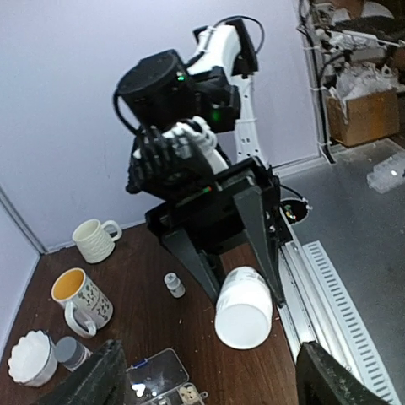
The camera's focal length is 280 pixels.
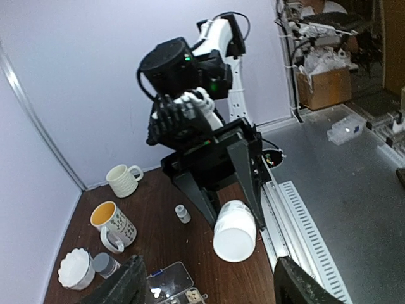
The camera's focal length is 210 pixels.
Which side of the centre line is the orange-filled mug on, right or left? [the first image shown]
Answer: Left.
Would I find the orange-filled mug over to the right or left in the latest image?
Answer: Left.
